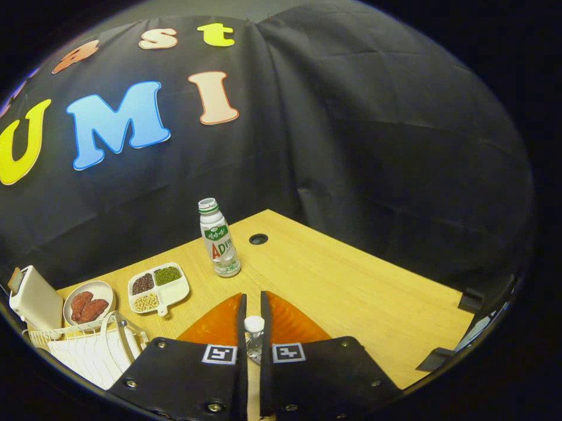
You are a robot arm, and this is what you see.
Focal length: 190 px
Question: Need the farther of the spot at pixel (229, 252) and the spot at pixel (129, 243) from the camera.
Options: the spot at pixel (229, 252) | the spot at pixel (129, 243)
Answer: the spot at pixel (129, 243)

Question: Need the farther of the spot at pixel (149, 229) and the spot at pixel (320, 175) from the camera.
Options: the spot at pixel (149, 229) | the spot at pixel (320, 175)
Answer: the spot at pixel (320, 175)

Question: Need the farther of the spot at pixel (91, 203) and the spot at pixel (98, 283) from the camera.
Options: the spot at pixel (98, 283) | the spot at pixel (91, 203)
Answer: the spot at pixel (91, 203)

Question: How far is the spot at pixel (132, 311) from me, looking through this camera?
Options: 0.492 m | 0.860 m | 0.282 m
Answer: 0.282 m

